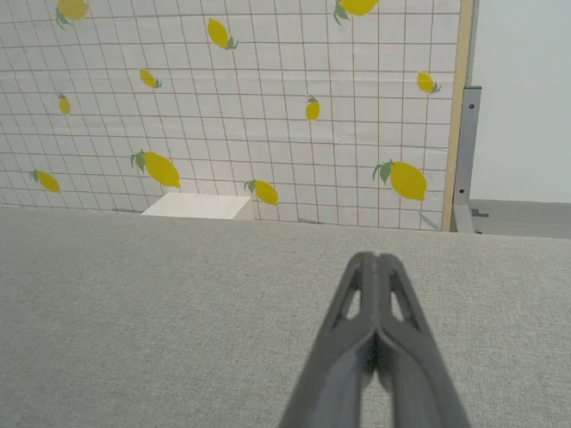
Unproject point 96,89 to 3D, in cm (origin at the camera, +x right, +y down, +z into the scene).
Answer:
(-41.5, -27.9, 103.6)

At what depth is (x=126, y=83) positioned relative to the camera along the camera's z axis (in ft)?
3.303

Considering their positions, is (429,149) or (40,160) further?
(40,160)

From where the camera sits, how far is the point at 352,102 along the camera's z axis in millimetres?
867

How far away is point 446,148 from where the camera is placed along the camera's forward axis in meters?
0.843

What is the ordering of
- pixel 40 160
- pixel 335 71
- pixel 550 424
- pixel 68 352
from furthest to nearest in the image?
pixel 40 160
pixel 335 71
pixel 68 352
pixel 550 424

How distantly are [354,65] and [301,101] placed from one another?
135 mm

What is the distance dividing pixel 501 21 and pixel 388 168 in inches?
15.69

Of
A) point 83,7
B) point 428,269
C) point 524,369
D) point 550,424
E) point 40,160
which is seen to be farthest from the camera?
point 40,160

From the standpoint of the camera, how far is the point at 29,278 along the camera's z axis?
41.8cm

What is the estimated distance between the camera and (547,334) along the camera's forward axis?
273mm

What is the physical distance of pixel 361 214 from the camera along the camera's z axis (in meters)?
0.975

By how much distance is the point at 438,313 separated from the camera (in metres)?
0.306

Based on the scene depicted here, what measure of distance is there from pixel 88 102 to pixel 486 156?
948 mm

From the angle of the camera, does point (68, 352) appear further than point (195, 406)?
Yes

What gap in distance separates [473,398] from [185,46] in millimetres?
879

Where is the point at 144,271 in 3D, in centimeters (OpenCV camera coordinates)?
(-12.4, 5.2, 40.7)

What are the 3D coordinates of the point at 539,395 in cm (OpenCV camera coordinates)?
(15.2, 11.0, 23.1)

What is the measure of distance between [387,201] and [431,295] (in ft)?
2.080

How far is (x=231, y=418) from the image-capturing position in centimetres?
25.5

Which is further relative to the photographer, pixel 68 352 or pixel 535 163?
pixel 535 163

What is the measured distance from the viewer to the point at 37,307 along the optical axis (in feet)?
1.226

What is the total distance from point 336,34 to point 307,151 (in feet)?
0.812
